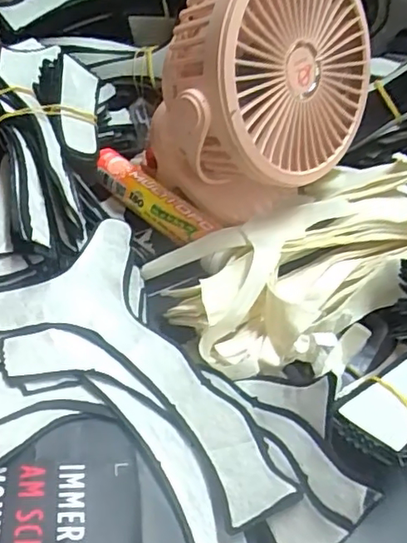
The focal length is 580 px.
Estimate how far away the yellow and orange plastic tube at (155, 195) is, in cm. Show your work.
Opposite edges: (98, 153), (206, 234)
True span ≈ 9.1 cm
Span in the image = √((206 − 98)² + (234 − 153)²) = 135 px
Depth = focal length × true span / span in the image = 580 × 9.1 / 135 = 39.1 cm
